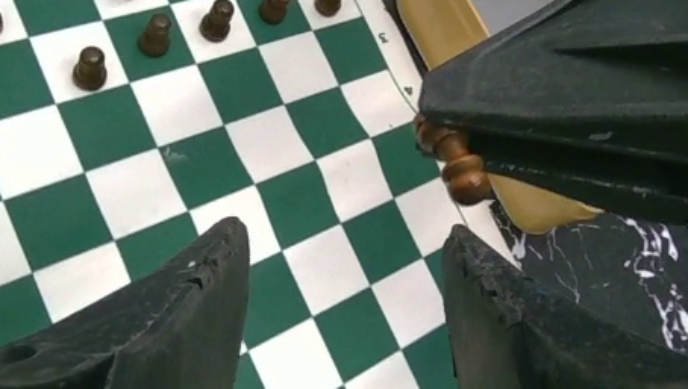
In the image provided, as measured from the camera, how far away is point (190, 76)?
13.62 inches

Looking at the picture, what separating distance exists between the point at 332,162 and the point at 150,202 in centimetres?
10.0

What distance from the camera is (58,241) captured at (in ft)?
0.986

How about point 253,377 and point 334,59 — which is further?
point 334,59

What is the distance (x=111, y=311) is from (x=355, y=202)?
0.273m

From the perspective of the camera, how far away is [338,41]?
38.7 cm

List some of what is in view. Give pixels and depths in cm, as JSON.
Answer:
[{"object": "board", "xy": [26, 229], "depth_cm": 29.7}, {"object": "gold tin tray", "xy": [465, 2], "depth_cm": 36.1}]

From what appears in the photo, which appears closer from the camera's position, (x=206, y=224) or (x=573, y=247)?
(x=206, y=224)

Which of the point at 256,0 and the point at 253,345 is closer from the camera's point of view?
the point at 253,345

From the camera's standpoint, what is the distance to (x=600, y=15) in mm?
165

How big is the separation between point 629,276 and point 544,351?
389mm

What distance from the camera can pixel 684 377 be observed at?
63mm

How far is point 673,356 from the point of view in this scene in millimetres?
76

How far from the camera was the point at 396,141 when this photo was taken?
38.4 centimetres

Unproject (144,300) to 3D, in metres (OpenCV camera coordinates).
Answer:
(-0.029, 0.016, 0.098)

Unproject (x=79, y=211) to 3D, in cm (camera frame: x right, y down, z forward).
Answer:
(-12.3, 0.8, 30.7)

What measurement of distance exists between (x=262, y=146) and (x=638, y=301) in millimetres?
265

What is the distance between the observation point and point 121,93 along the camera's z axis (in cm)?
33.0
